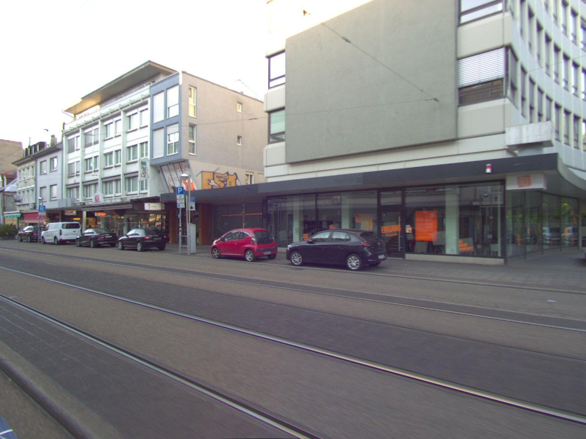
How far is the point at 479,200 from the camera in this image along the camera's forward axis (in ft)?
99.0

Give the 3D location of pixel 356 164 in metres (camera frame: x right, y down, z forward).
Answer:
(3.06, -2.56, 17.91)

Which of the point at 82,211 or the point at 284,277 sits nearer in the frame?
the point at 284,277

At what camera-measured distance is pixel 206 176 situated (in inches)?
1100

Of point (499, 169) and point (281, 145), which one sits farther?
point (281, 145)

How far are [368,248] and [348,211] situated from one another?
570cm

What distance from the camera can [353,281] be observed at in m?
10.5

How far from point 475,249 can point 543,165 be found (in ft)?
13.5

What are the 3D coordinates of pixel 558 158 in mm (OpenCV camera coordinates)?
(8017, -1800, 11733)

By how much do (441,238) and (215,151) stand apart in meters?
19.0

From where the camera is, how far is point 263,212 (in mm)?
25019

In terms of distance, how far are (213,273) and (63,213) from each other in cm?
3634

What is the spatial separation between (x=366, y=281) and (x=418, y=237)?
8.47m

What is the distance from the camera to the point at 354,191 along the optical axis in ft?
59.0

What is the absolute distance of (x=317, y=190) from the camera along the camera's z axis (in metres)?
19.3

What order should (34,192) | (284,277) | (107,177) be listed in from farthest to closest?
(34,192), (107,177), (284,277)

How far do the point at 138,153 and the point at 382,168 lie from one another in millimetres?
22204

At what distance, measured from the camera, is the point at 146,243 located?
2179 cm

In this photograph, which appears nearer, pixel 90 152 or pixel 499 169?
pixel 499 169

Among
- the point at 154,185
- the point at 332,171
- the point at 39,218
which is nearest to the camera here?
the point at 332,171

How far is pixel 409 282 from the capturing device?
10499 millimetres

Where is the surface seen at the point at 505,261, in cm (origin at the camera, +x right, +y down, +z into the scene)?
(788, 153, 1424)

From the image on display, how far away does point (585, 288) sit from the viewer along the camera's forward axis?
9712 millimetres
